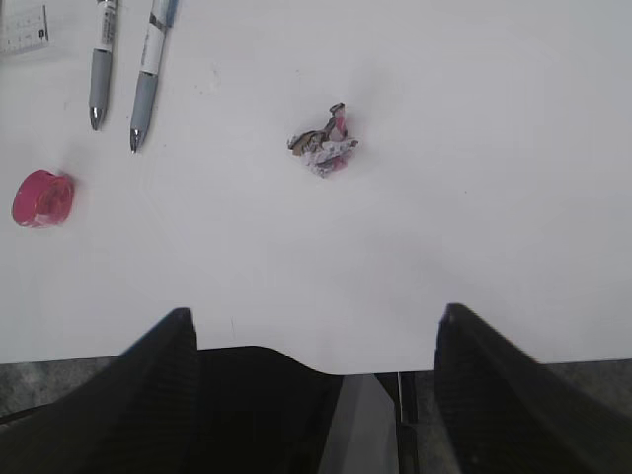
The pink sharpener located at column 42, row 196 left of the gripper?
Yes.
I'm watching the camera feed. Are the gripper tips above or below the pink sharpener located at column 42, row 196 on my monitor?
Below.
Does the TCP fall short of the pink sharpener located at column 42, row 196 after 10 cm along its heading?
Yes.
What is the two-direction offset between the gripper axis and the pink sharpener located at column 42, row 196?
18.2 cm left, then 5.2 cm down.
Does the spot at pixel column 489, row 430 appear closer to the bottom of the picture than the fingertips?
Yes.
